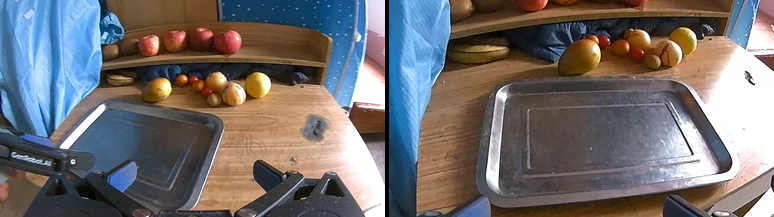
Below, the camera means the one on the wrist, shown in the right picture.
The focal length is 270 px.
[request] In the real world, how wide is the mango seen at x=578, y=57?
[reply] 50 millimetres.
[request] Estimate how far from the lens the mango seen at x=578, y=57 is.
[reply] 396 millimetres.
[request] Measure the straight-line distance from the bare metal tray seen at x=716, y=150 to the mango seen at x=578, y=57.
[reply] 236 millimetres.
